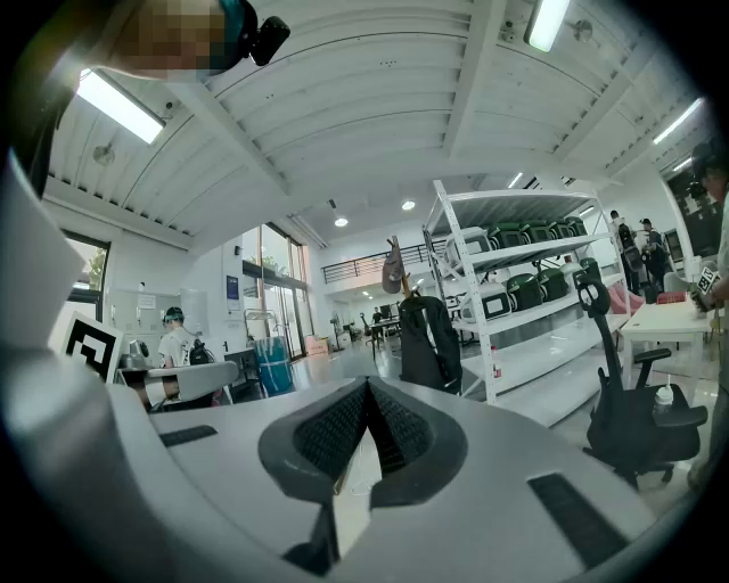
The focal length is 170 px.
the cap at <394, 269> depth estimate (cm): 99.5
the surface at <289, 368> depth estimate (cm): 281.9
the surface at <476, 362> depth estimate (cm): 125.8
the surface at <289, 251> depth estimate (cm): 547.2
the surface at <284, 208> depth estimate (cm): 185.3
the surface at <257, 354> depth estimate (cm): 246.6
